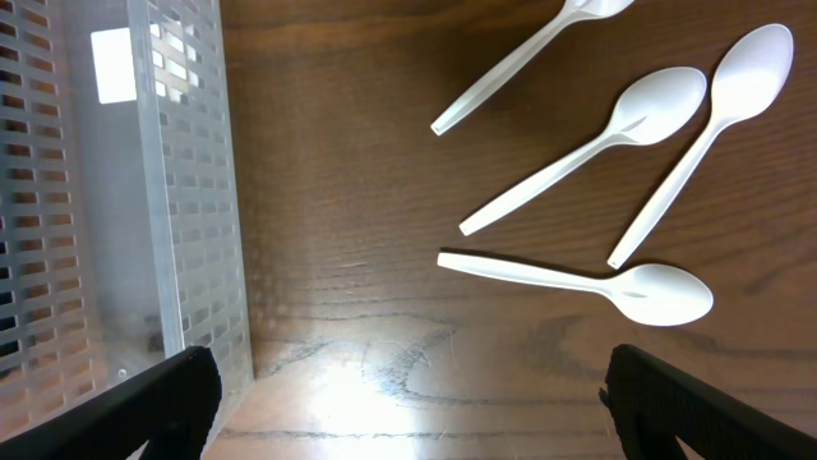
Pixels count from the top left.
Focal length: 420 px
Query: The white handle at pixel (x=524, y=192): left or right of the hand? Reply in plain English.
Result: From the hand's current position, the white handle at pixel (x=524, y=192) is to the right.
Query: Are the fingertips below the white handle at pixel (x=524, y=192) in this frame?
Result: Yes.
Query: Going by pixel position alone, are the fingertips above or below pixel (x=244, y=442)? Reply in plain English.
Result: In the frame, the fingertips are above pixel (x=244, y=442).
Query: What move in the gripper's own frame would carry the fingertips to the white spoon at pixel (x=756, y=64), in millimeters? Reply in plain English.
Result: The hand-frame displacement from the fingertips to the white spoon at pixel (x=756, y=64) is 201 millimetres right, 59 millimetres up and 183 millimetres forward.
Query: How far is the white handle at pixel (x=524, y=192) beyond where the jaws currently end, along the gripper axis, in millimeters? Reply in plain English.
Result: Counting only the direction the gripper points, the white handle at pixel (x=524, y=192) is ahead of the jaw tips by 165 millimetres.
